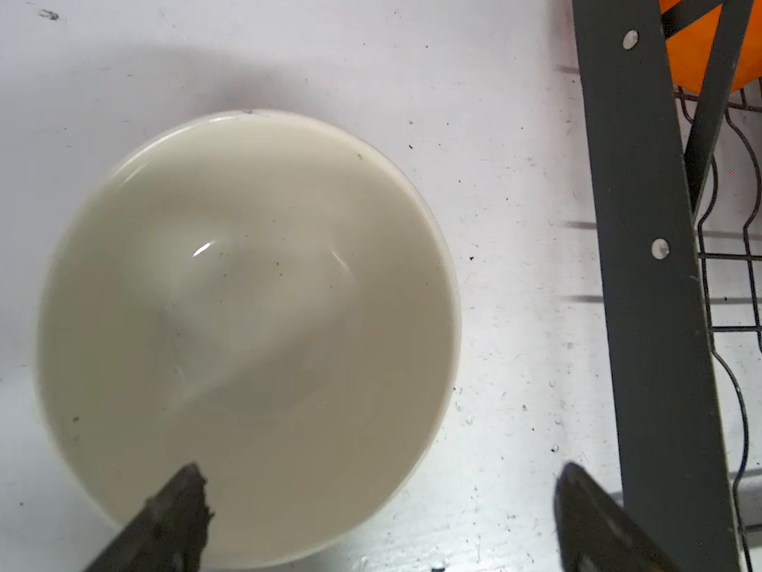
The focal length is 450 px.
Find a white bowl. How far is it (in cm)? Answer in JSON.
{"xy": [248, 346], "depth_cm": 17.7}
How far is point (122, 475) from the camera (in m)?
0.116
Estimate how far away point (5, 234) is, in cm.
17.6
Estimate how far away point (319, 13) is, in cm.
23.4
